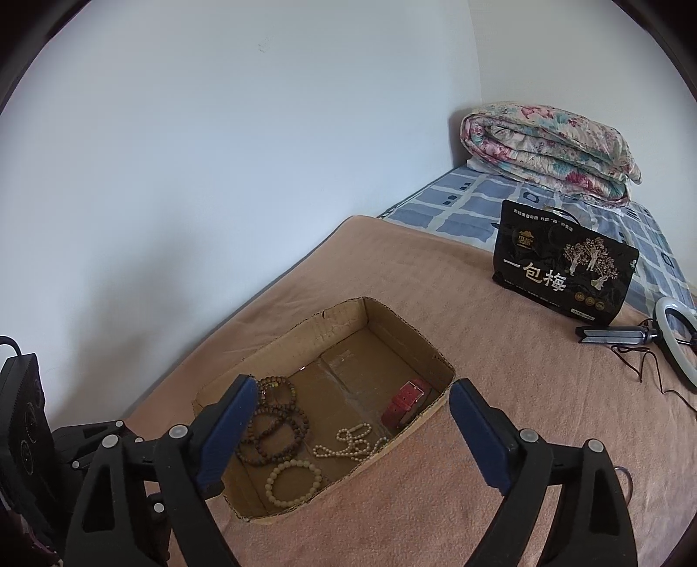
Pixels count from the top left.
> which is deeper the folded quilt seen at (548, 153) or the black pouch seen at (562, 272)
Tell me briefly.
Farther: the folded quilt
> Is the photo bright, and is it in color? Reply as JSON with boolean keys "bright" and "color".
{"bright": true, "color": true}
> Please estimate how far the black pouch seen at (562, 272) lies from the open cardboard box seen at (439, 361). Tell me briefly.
Roughly 25.1cm.
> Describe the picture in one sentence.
Between two black robotic gripper arms, an open cardboard box holding beaded jewelry and a small red item sits on a bed, with a black printed bag, a ring-shaped lamp and a folded floral quilt beyond it.
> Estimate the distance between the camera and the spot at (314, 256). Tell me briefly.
Roughly 54.2cm from the viewpoint.
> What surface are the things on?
They are on a bed covered with a pinkish-brown cloth and a blue patterned sheet.
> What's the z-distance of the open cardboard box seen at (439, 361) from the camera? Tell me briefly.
26.4cm, roughly.
